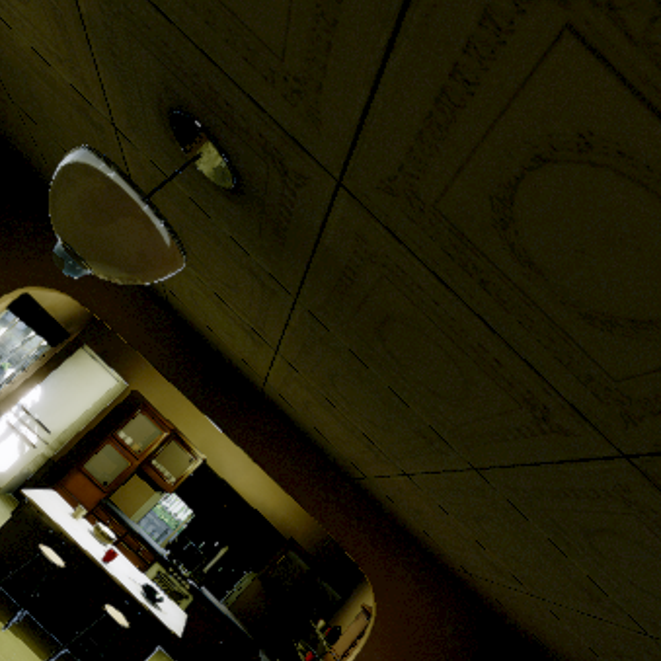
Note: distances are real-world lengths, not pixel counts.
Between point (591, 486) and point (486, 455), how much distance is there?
51 centimetres

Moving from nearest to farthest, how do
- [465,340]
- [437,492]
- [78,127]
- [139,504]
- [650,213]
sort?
[650,213] < [465,340] < [78,127] < [437,492] < [139,504]

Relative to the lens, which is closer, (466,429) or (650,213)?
(650,213)

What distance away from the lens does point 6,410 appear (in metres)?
9.59

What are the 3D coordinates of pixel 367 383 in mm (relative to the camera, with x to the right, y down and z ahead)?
(166, 233, 2682)

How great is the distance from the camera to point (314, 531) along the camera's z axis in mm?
9835

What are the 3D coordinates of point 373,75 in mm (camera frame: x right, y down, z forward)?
(84, -476, 1191)

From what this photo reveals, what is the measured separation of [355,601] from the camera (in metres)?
8.77

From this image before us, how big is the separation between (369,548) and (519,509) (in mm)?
2863

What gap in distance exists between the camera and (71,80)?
2569 mm

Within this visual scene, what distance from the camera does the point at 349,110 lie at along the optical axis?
1.33 metres

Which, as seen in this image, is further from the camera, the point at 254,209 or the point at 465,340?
the point at 254,209

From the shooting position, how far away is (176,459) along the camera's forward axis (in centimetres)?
963

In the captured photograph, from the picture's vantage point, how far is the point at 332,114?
1.39 metres

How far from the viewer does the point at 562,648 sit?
3911 mm

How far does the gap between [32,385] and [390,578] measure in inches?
275

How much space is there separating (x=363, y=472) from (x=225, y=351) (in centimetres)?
138

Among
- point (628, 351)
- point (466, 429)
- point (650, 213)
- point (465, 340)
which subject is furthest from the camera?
point (466, 429)

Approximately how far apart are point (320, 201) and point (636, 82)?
1021 mm

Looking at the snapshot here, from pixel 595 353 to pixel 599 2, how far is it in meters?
0.74

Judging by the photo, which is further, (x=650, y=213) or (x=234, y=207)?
(x=234, y=207)

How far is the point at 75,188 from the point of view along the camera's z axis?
1.79 meters

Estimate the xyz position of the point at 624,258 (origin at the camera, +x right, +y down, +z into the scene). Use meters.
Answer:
(0.51, -0.12, 1.05)
